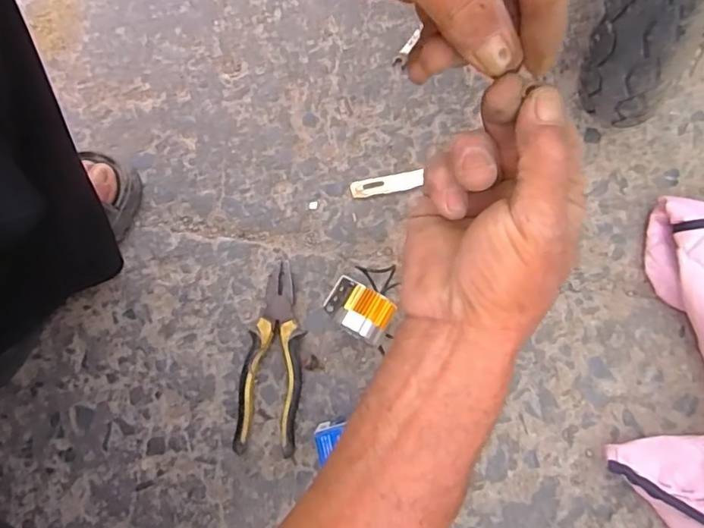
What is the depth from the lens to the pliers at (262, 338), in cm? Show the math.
Edges: (284, 259), (237, 453)
Physical span across the view ≈ 20.4 cm
Span in pixels = √((284 − 237)² + (453 − 259)²) = 200 px
Focal length ≈ 550 px
Depth = focal length × physical span ÷ span in pixels = 550 × 20.4 ÷ 200 = 56.1 cm
